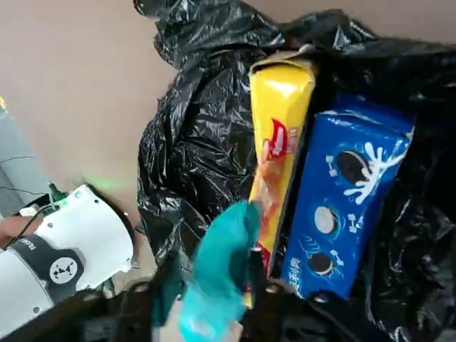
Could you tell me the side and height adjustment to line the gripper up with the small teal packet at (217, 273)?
0.2 cm to the right, 0.2 cm down.
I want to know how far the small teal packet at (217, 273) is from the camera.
14.9 cm.
